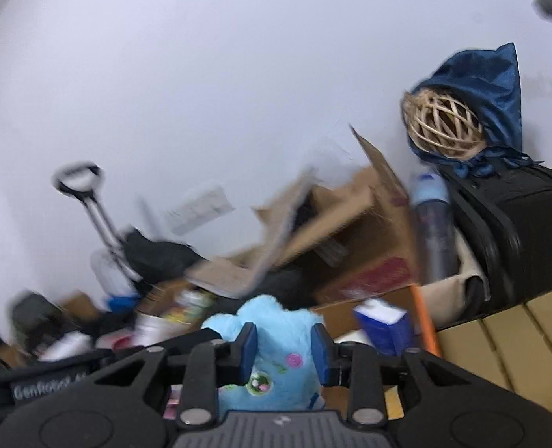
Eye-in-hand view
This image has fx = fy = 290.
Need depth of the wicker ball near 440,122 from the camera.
around 0.569 meters

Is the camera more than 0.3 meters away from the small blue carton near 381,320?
nope

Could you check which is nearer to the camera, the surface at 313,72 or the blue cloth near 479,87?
the blue cloth near 479,87

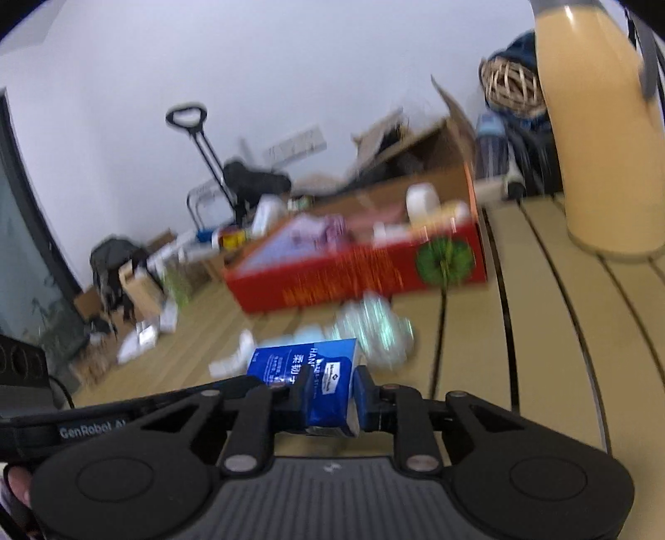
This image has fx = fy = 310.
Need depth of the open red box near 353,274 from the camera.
around 0.323 meters

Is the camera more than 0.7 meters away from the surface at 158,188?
yep

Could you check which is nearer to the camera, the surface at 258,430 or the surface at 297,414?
the surface at 258,430

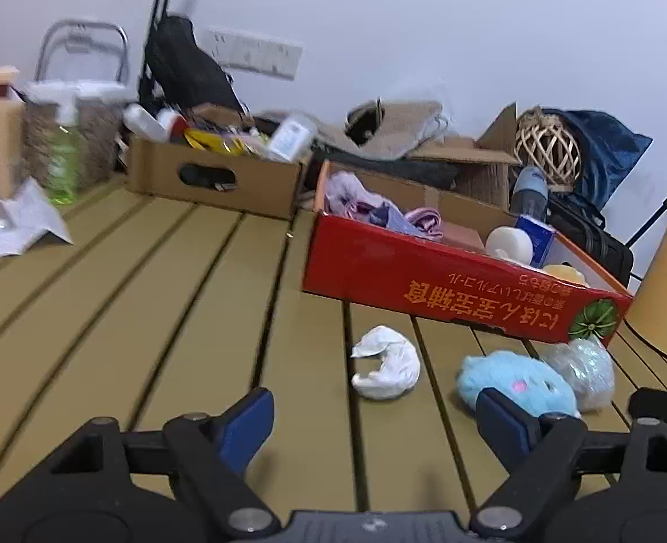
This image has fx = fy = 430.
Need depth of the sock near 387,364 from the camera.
around 0.274 meters

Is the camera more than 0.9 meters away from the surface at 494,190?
nope

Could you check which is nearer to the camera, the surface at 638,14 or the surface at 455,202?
the surface at 455,202

